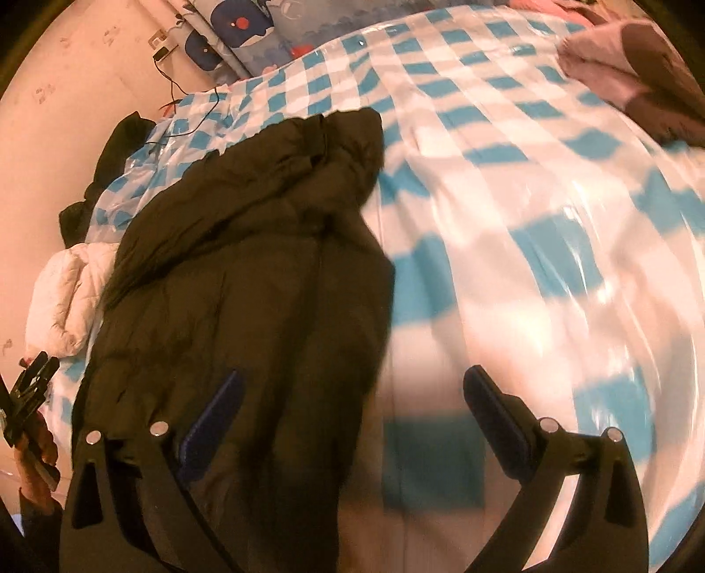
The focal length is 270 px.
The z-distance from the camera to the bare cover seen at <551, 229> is 6 inches.
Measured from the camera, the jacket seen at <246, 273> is 8 inches away.
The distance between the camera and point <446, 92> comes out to 11 inches.
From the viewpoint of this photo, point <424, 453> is 5 inches away.
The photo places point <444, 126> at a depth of 10 inches.
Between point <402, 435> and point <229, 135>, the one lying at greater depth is point <229, 135>.
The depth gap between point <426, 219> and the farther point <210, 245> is 2 inches.
